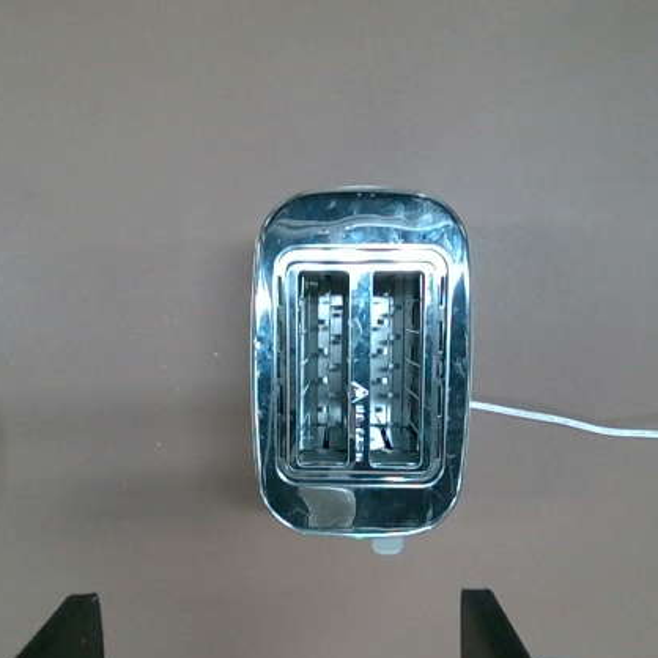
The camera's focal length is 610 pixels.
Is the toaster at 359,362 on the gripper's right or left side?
Right for the toaster at 359,362.
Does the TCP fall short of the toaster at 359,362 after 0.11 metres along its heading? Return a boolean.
true
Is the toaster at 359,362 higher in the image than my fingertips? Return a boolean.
True.
